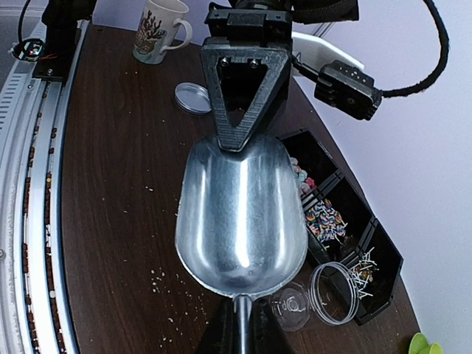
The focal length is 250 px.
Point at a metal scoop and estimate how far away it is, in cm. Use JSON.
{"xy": [241, 239], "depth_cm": 11.3}
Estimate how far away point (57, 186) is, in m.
0.26
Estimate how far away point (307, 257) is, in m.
0.40
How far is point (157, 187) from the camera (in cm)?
34.2
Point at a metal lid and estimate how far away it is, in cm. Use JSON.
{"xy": [192, 99], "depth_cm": 49.2}
